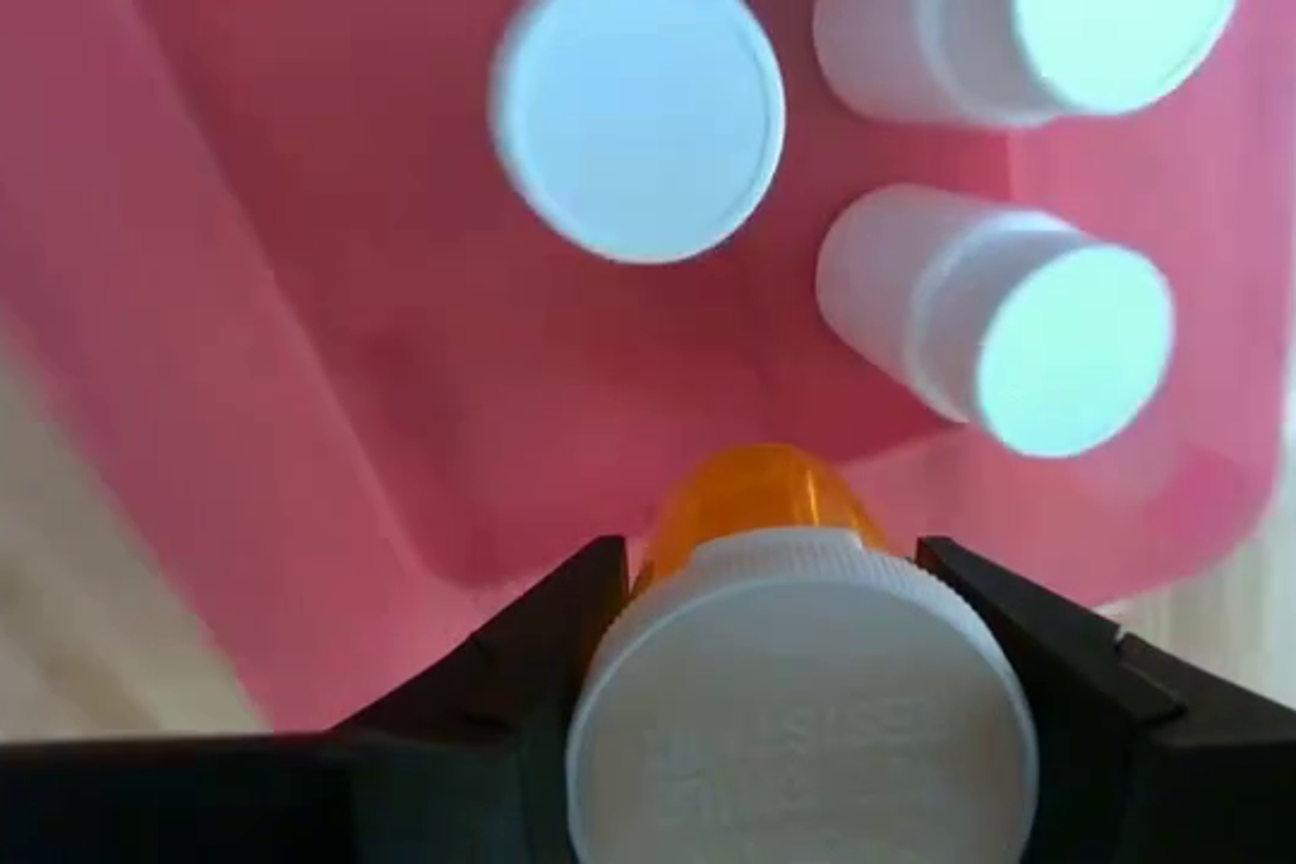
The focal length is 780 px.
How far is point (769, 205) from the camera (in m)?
0.178
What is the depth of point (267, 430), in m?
0.172
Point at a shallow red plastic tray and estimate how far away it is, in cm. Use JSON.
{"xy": [385, 397], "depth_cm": 17.6}
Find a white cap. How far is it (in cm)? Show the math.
Location: (639, 104)
Edges: (495, 132), (783, 132)
Apparent span = 783 - 495 = 288 px
Physical span ≈ 3.7 cm
Depth = focal length · physical span / apparent span = 780 · 3.7 / 288 = 10.0 cm
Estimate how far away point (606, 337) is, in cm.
18.2
